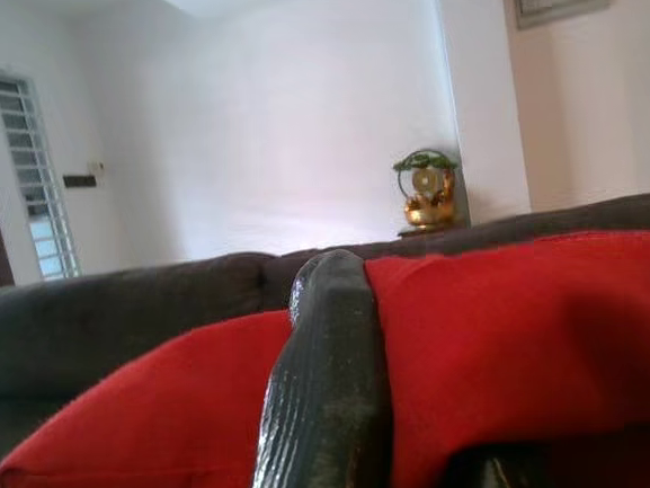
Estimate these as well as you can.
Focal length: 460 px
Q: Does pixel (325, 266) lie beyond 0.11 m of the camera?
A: no
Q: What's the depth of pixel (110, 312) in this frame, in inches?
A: Pixel (110, 312) lies at roughly 32.8 in from the camera.
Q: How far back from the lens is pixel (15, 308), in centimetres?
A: The distance from the camera to pixel (15, 308) is 91.5 cm.
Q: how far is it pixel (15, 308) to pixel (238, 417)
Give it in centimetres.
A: Pixel (238, 417) lies at a distance from pixel (15, 308) of about 103.1 cm.
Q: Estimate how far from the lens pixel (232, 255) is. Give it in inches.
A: The distance from the camera to pixel (232, 255) is 33.5 in.
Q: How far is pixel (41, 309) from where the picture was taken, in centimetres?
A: The z-distance from the camera to pixel (41, 309) is 88.7 cm.
